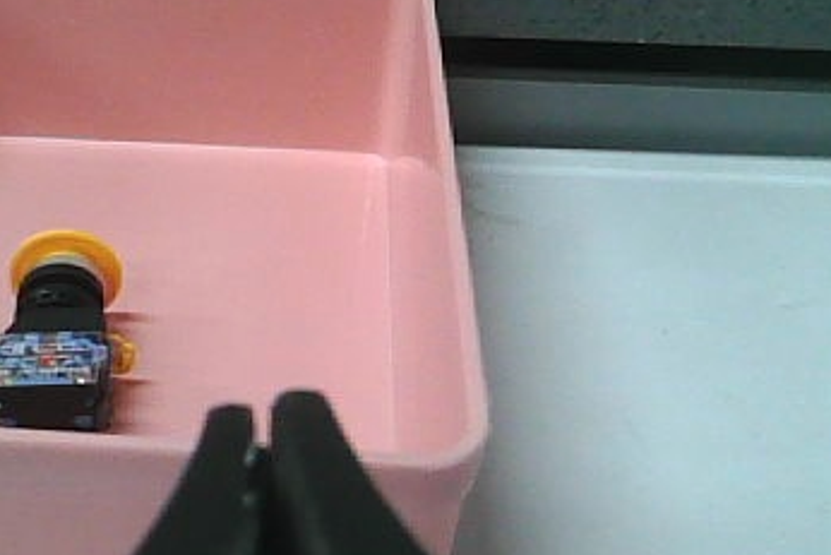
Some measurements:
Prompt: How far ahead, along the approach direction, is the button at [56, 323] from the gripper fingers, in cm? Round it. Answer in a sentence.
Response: In the pointing direction, the distance still to close between the jaws and the button at [56, 323] is 23 cm.

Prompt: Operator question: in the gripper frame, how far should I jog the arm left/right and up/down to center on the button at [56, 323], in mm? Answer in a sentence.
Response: The alignment correction needed for the button at [56, 323] in the gripper's own frame is 66 mm left and 105 mm down.

